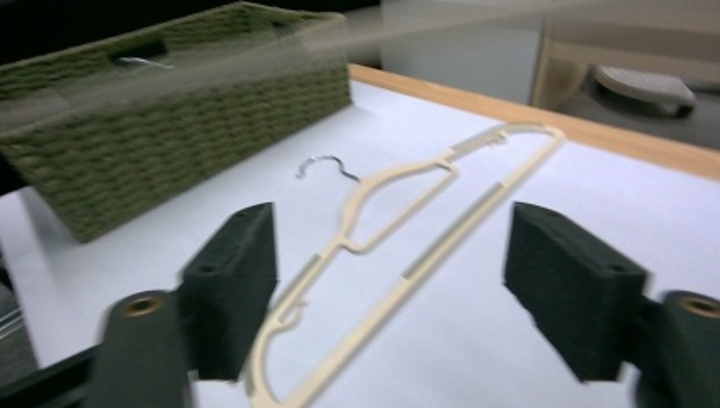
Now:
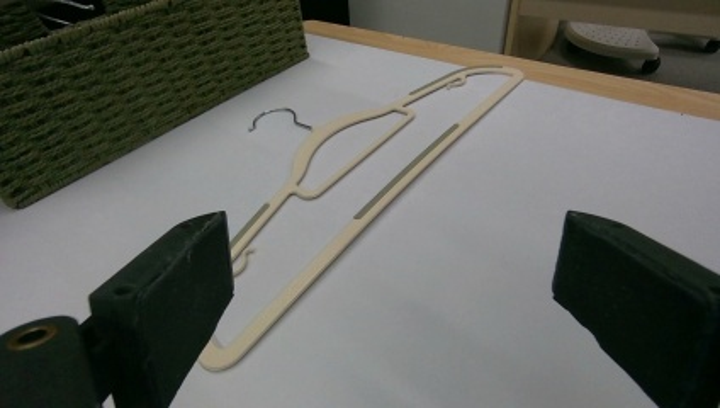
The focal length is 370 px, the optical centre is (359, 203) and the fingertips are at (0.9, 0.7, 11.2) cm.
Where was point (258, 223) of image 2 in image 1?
[308, 274]
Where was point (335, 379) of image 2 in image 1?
out of view
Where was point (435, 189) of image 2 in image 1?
[482, 251]
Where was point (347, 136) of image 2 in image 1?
[393, 190]
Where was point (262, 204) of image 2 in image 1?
[312, 255]
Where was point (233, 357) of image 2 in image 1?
out of view
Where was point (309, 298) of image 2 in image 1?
[362, 357]
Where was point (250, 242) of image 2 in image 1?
[302, 294]
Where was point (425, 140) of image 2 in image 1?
[470, 198]
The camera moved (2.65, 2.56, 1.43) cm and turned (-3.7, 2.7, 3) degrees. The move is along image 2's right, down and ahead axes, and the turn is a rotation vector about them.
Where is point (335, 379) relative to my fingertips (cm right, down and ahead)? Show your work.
In image 1: out of view, so can't triangulate
Depth ≈ 19.7 cm
Right of the camera = (x - centre x) · depth / focal length = (335 - 359) · 19.7 / 370 = -1.3 cm
Down from the camera = (y - centre y) · depth / focal length = (379 - 203) · 19.7 / 370 = 9.4 cm
From the fingertips = (right, down, depth) - fingertips = (-1.3, 9.4, 19.7) - (0.9, 0.7, 11.2) = (-2.2, 8.7, 8.5) cm
Between the fingers? no
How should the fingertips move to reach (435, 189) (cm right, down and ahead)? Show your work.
In image 1: (482, 251)
Lens distortion: small
With the camera's turn undone = (482, 251) rotated by (3.7, -2.7, -3) degrees = (464, 220)
Disparity in y = 220 - 189 = 31 px
Pixels from centre = 220 - 203 = 17 px
Depth = (focal length · move down - pixels from centre · move ahead) / disparity = (370 · 2.56 - 17 · 1.43) / 31 = (947.2 - 24.31) / 31 = 922.89 / 31 = 29.8 cm
Right of the camera = (x - centre x) · depth / focal length = (435 - 359) · 29.8 / 370 = 6.1 cm
Down from the camera = (y - centre y) · depth / focal length = (189 - 203) · 29.8 / 370 = -1.1 cm
From the fingertips = (right, down, depth) - fingertips = (6.1, -1.1, 29.8) - (0.9, 0.7, 11.2) = (5.2, -1.8, 18.6) cm
Between the fingers? no
